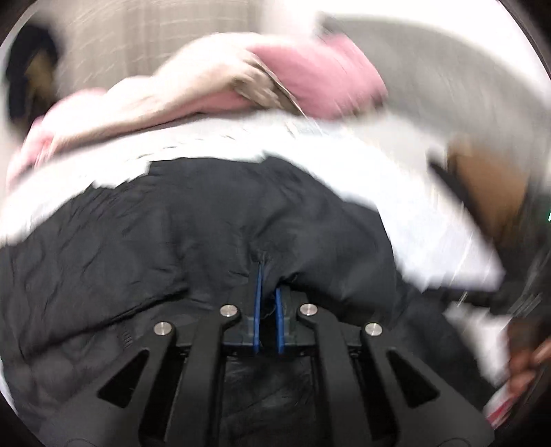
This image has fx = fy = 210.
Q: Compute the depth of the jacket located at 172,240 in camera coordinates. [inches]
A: Around 8.7 inches.
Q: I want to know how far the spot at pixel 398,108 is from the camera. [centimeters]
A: Around 97.7 centimeters.
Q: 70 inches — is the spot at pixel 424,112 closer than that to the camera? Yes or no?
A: Yes.
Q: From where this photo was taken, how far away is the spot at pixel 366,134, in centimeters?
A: Around 71.6 centimeters.
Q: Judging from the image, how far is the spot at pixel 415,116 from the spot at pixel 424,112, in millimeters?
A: Around 67 millimeters.
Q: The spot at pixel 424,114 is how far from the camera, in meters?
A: Around 0.849 meters.
